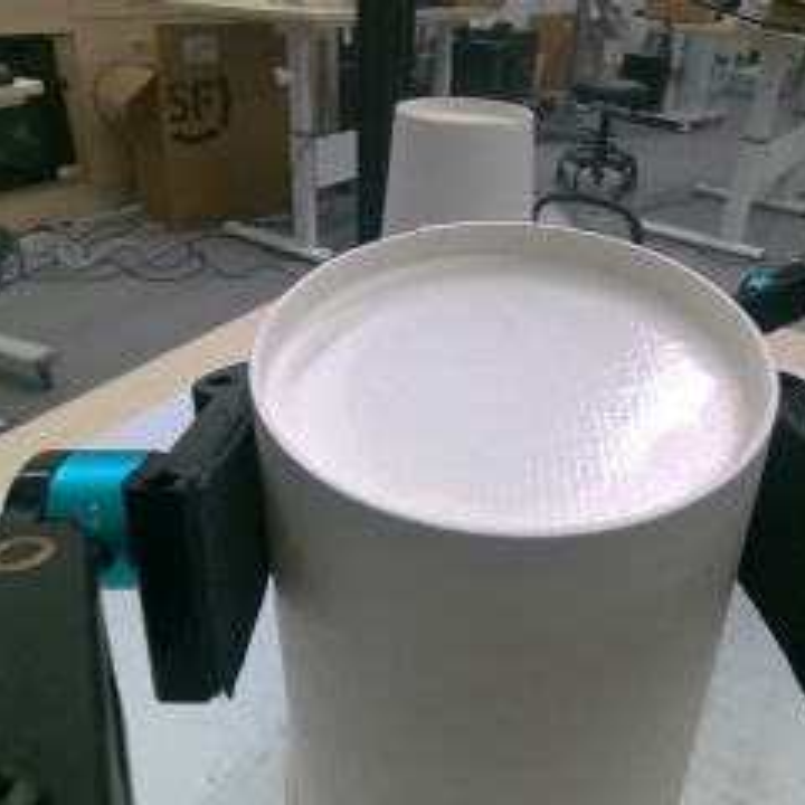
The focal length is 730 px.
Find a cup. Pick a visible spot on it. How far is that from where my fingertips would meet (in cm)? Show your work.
Where the fingertips would meet: pixel (496, 442), depth ≈ 11.2 cm
Cup: pixel (508, 387), depth ≈ 8.6 cm
Ahead = object depth − fingertip depth = 8.6 − 11.2 = -2.6 cm
Right of the fingertips ≈ -0.1 cm
Down from the fingertips ≈ -0.8 cm
Total distance = √(ahead² + right² + down²) = √((-2.6)² + (-0.1)² + (-0.8)²) = 2.7 cm
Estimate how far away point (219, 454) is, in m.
0.083
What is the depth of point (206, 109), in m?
2.393
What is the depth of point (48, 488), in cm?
8.5
